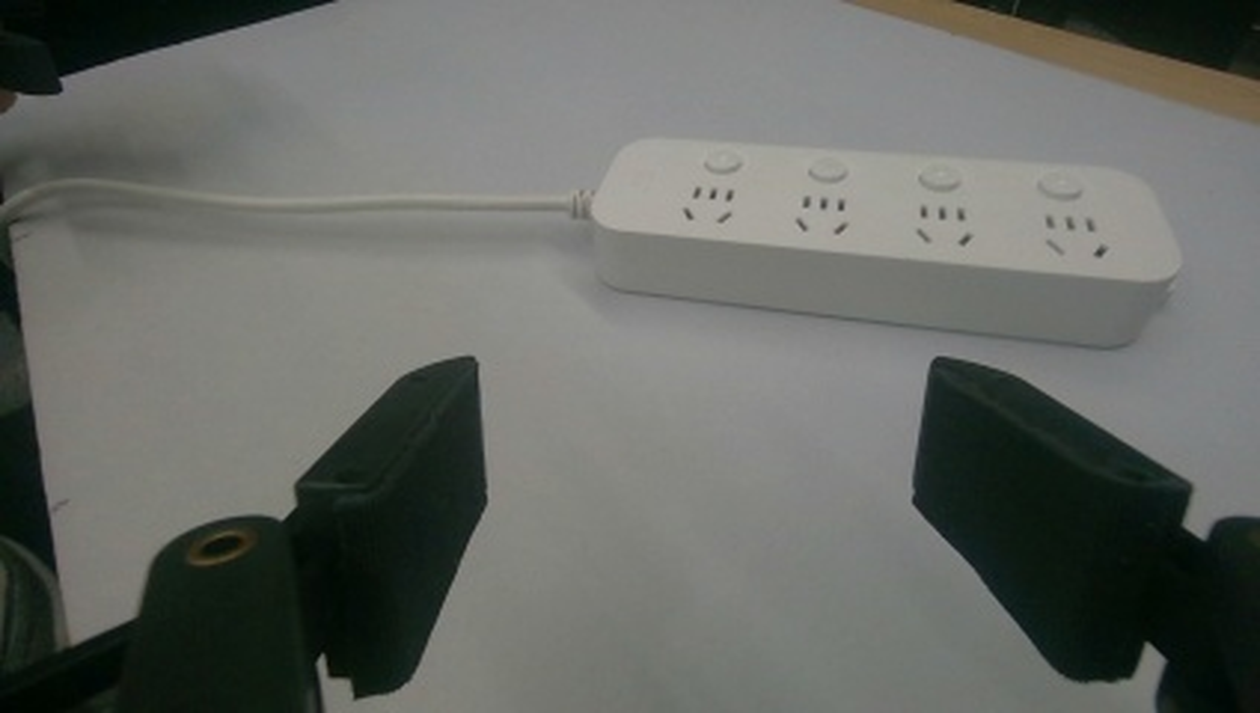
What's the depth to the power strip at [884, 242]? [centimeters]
approximately 22.3 centimeters

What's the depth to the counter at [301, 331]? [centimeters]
approximately 25.9 centimeters

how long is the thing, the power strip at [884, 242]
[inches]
approximately 7.8 inches

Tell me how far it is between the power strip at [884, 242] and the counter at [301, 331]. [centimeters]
approximately 22.4 centimeters

